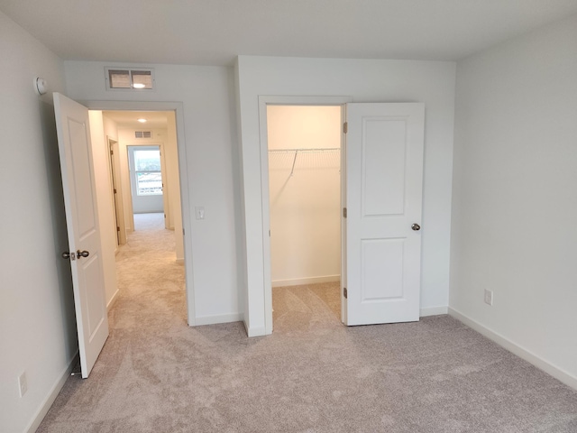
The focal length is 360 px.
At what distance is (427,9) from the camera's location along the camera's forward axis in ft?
6.92

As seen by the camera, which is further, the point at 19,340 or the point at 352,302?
the point at 352,302

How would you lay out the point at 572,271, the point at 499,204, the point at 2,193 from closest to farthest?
1. the point at 2,193
2. the point at 572,271
3. the point at 499,204

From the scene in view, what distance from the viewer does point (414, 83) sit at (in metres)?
3.22

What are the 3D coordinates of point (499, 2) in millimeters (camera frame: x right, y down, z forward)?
(1187, -1202, 2039)

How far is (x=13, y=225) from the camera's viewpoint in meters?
1.95

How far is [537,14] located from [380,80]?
119cm

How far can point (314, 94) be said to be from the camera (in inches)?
120

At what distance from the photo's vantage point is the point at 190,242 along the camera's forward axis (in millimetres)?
3285

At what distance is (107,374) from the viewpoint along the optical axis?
262 cm

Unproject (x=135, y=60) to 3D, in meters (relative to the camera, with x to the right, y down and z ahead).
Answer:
(-1.24, -1.26, 2.95)

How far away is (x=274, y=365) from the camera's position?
2.68 m

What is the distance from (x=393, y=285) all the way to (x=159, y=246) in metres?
4.94

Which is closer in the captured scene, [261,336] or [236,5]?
[236,5]

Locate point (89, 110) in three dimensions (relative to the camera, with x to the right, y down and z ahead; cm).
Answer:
(-180, -96, 329)

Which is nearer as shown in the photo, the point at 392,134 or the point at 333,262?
the point at 392,134

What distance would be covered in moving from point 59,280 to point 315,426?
79.0 inches

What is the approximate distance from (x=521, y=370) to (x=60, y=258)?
3.38m

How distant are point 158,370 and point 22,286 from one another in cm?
111

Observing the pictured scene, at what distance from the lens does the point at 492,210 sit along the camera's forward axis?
295 cm

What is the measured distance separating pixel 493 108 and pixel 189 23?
7.70ft

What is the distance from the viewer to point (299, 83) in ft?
9.87

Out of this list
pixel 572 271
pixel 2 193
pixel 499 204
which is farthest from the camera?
pixel 499 204
